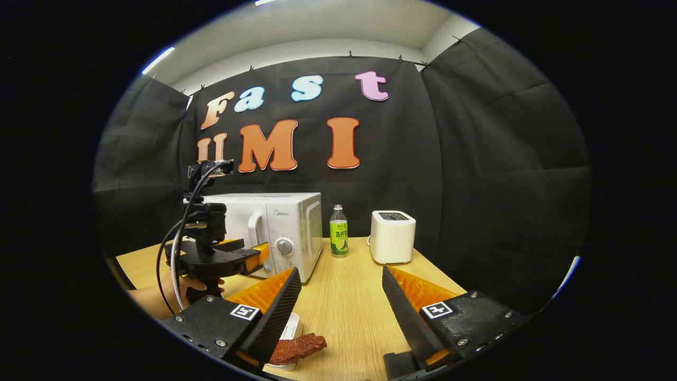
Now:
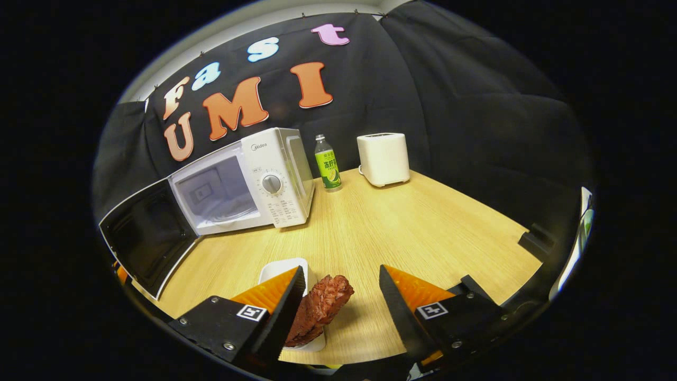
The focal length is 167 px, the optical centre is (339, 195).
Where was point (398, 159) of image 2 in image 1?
[403, 242]
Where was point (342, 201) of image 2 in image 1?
[343, 269]
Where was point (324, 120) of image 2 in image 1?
[347, 184]
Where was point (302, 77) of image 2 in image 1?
[336, 133]
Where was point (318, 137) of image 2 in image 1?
[336, 207]
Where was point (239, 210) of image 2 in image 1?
hidden
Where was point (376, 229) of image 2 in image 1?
[363, 302]
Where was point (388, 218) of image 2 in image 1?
[377, 294]
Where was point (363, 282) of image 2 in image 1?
[338, 341]
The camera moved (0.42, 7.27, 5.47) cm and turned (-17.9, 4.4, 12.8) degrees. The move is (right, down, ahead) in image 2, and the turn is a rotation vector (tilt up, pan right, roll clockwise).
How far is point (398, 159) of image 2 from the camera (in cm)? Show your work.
In image 1: (403, 242)
Lens distortion: too large to triangulate
Estimated depth ≈ 41.1 cm
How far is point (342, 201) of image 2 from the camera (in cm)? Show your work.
In image 1: (343, 269)
Lens distortion: too large to triangulate
Estimated depth ≈ 44.7 cm
